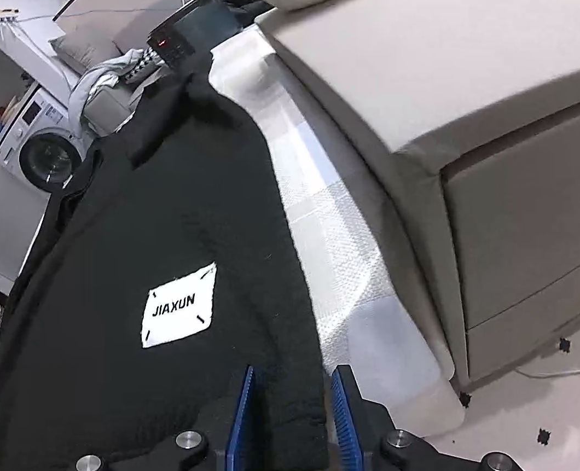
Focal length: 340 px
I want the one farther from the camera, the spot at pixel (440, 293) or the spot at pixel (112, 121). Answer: the spot at pixel (112, 121)
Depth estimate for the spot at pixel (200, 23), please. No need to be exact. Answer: 94 centimetres
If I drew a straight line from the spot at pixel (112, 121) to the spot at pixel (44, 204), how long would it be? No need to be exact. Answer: 118 centimetres
